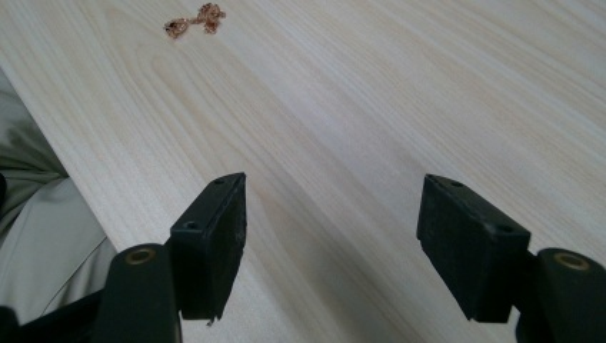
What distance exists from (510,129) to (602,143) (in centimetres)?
4.0

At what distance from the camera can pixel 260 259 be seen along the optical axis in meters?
0.14

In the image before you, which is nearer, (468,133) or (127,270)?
(127,270)

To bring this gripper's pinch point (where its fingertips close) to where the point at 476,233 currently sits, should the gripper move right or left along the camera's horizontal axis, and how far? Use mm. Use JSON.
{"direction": "right", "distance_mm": 32}

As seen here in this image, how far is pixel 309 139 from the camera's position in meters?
0.15

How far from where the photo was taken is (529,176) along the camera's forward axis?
0.14 metres

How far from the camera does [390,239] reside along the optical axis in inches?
5.38

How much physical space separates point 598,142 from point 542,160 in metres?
0.03

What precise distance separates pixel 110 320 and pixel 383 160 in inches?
4.87

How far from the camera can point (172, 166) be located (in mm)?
154

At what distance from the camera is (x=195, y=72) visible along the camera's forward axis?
0.17 m

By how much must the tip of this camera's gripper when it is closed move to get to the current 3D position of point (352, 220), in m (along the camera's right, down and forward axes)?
(0.014, 0.014, 0.028)

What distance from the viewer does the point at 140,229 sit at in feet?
0.48

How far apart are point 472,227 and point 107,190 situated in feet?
0.52

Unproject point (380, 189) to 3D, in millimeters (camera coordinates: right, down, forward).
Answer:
(37, 8, 144)

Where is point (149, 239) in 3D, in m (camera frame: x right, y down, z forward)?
(-0.071, 0.031, 0.144)

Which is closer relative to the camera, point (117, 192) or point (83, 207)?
point (117, 192)

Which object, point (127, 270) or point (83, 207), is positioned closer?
point (127, 270)

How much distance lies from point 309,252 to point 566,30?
0.18 meters

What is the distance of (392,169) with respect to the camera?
0.480ft

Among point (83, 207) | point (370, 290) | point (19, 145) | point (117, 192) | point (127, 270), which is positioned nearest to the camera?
point (127, 270)

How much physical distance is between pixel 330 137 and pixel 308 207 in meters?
0.04

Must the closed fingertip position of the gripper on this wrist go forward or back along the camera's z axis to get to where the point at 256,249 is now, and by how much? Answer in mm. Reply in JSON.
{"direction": "forward", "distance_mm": 27}

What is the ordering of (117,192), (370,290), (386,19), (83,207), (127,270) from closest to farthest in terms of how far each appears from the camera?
(127,270), (370,290), (117,192), (386,19), (83,207)

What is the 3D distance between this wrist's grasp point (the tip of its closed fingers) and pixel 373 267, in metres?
0.04

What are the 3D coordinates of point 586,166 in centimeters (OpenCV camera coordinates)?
(13.0, -0.3, 14.1)

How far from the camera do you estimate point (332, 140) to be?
153 mm
